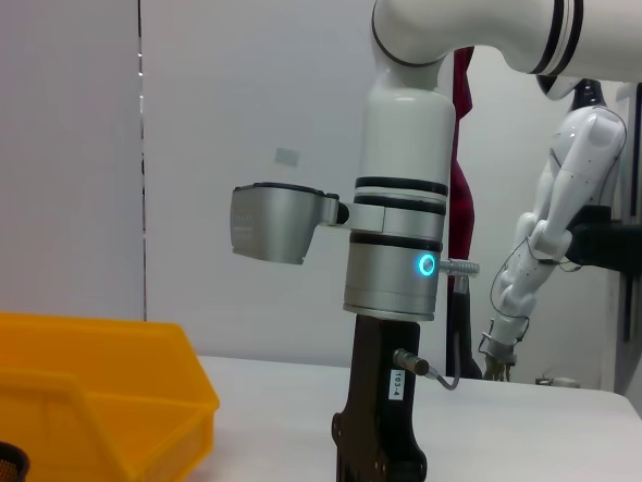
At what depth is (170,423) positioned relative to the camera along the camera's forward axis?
52.2 centimetres

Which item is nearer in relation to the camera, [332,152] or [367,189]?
[367,189]

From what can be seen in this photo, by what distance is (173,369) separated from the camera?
0.526 metres

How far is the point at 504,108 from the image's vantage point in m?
2.278

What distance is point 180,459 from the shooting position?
46.4cm

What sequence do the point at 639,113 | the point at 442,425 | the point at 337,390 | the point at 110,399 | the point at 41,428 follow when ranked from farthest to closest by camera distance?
1. the point at 639,113
2. the point at 337,390
3. the point at 442,425
4. the point at 110,399
5. the point at 41,428

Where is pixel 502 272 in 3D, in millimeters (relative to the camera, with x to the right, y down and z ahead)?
(545, 95, 2016)

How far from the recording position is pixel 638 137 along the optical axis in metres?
1.878

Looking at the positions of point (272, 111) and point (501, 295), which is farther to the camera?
point (501, 295)

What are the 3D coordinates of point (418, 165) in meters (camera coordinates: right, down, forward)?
(0.061, -0.047, 0.414)

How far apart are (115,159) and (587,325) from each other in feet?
6.383

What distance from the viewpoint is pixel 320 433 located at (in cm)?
62.1

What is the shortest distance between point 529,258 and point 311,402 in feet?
4.368

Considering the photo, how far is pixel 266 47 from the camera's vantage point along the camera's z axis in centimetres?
82.6

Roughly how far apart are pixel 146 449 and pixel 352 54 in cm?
51.3

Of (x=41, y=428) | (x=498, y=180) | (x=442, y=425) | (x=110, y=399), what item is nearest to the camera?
(x=41, y=428)

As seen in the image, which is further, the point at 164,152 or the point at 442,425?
the point at 164,152

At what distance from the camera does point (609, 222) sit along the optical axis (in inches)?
75.92

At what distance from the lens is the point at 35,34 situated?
0.841 m

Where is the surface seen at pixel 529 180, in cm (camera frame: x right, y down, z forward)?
(71.4, -21.0, 230.4)

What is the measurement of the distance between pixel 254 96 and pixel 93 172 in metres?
0.234

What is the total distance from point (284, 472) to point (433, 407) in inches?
8.29

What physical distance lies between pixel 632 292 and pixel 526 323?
30.7cm
